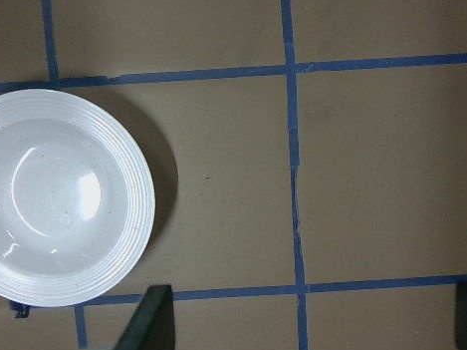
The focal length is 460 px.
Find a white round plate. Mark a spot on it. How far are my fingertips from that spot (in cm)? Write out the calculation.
Where the fingertips would meet: at (310, 292), depth ≈ 16.0 cm
White round plate: at (57, 200), depth ≈ 49.4 cm
Forward = object depth − fingertip depth = 49.4 − 16.0 = 33.4 cm
Right of the fingertips ≈ -24.6 cm
Down from the fingertips ≈ 2.3 cm
Distance = √(forward² + right² + down²) = √(33.4² + (-24.6)² + 2.3²) = 41.5 cm
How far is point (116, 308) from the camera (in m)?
0.515
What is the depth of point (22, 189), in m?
0.492
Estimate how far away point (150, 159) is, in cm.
49.5
